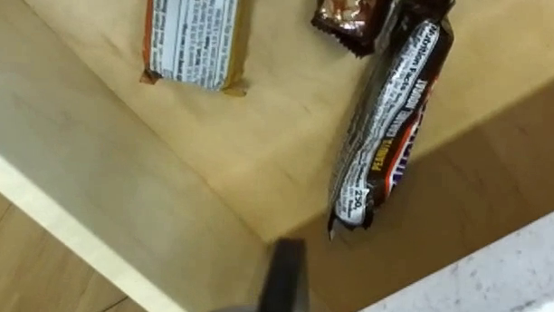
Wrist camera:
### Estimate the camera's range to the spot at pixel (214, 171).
36.3 cm

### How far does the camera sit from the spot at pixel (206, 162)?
36.0 cm

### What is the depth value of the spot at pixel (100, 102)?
33.0 cm

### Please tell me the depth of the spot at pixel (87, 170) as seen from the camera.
29.7 cm

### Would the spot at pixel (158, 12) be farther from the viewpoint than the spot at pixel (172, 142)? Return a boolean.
false

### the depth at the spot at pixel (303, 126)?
34.2 cm

